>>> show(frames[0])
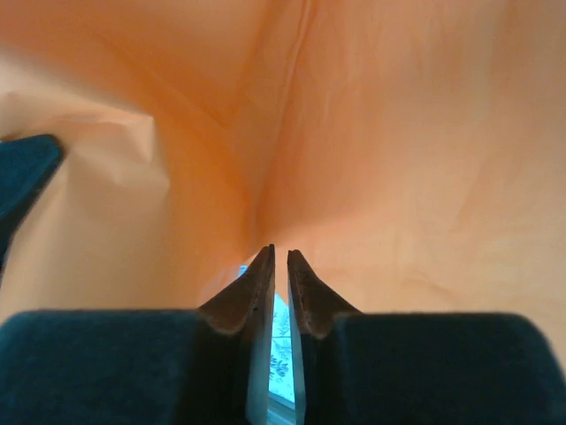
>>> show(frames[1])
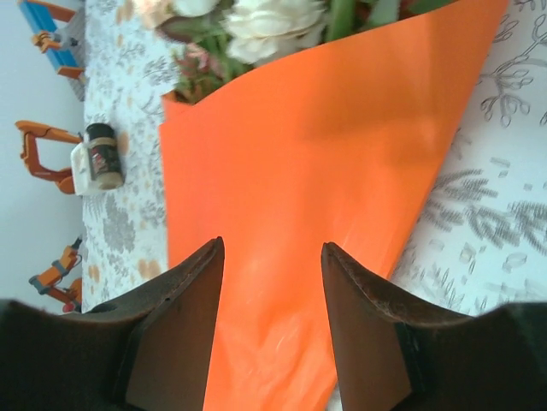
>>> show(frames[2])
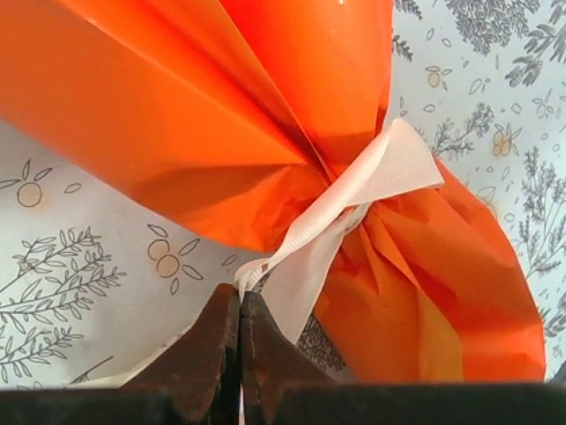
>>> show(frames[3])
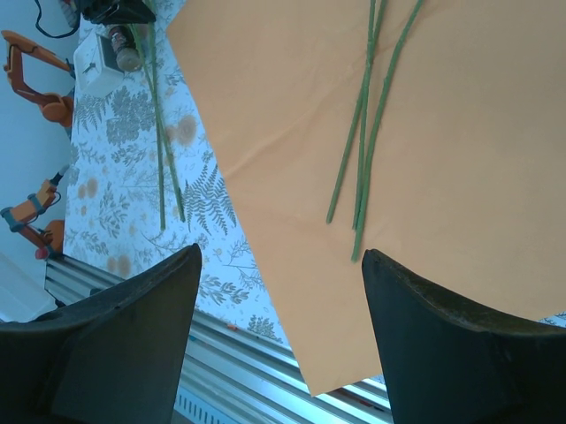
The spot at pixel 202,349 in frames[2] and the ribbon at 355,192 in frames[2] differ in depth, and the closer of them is the spot at pixel 202,349 in frames[2].
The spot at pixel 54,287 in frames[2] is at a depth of 0.182 metres.
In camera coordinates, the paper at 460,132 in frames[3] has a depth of 0.305 metres.
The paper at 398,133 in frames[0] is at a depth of 0.231 metres.
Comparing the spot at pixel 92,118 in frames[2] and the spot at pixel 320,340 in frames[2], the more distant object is the spot at pixel 320,340 in frames[2].
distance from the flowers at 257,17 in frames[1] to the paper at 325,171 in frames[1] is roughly 0.100 metres
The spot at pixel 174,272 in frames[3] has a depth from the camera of 0.116 metres.
